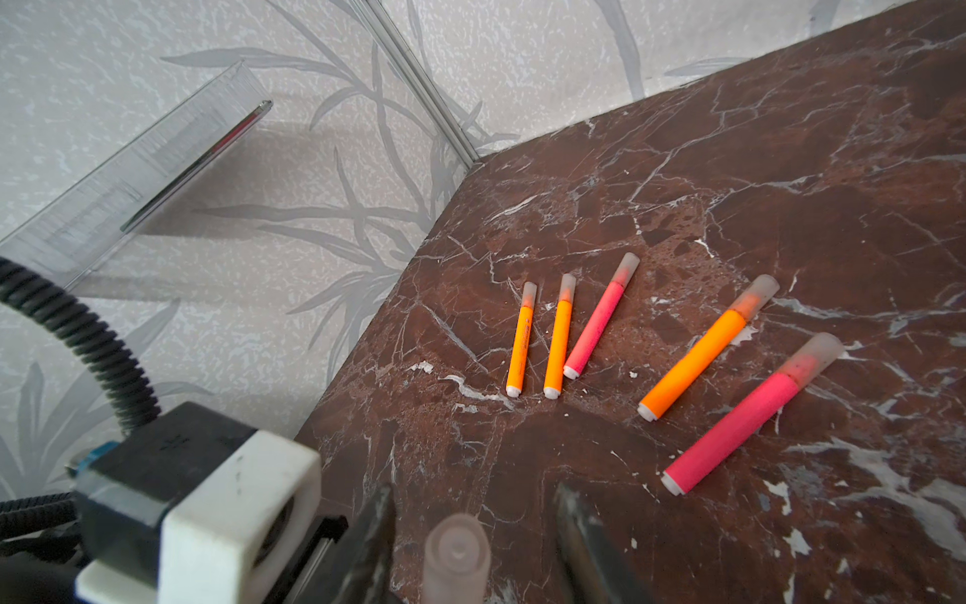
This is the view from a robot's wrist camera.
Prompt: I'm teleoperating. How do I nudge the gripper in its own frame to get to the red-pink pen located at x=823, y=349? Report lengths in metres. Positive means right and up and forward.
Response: (0.219, -0.029, 0.111)

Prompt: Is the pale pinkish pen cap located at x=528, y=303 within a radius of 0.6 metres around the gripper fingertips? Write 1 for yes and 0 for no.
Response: 1

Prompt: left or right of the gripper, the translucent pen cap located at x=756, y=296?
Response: right

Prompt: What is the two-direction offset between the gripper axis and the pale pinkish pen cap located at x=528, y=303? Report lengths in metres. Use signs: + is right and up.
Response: (0.071, -0.087)

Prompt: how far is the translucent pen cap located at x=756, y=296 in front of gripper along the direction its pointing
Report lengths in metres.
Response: 0.161

